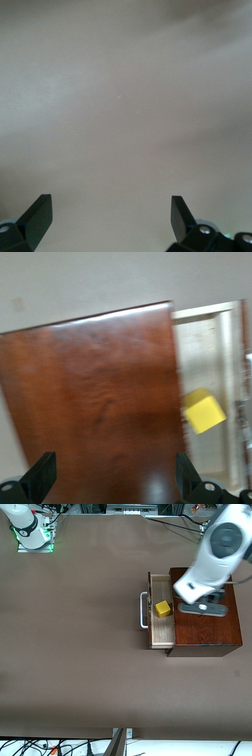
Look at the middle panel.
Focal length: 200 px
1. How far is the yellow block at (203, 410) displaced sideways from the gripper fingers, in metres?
0.144 m right.
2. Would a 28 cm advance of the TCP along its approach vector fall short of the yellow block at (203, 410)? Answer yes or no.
No.
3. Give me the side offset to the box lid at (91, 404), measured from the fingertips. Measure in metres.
0.043 m left.
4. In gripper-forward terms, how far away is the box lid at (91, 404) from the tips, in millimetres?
About 124 mm.
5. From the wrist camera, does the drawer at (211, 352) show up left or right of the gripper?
Right.
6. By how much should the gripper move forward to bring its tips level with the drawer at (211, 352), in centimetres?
About 30.5 cm.
